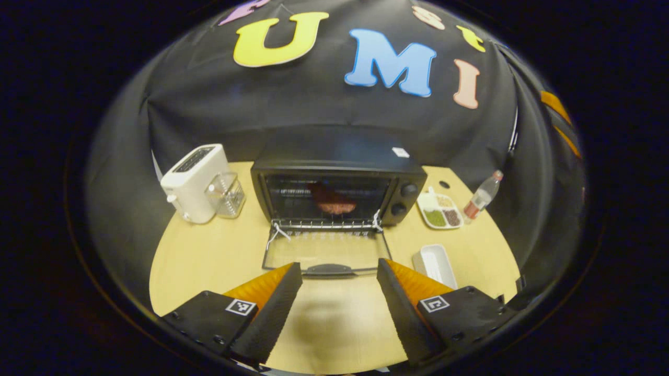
Q1. What distance is the table @ <209, 256> from the camera at? Reply in plain English.
A1. 30.8 cm or so.

Q2. What distance is point <287, 83> from the camera at? Reply in plain English.
A2. 43.3 cm or so.

Q3. What distance is point <275, 161> from the camera at? Reply in plain English.
A3. 29.2 cm or so.

Q4. What distance is point <241, 245> from the camera at? Reply in plain English.
A4. 35.3 cm or so.

Q5. What distance is point <473, 201> from the camera at? Reply in plain English.
A5. 38.2 cm or so.

Q6. What distance is point <309, 171> from the camera at? Reply in plain English.
A6. 28.3 cm or so.

Q7. distance from camera to point <356, 142>? Reply in plain English.
A7. 38.2 cm from the camera.

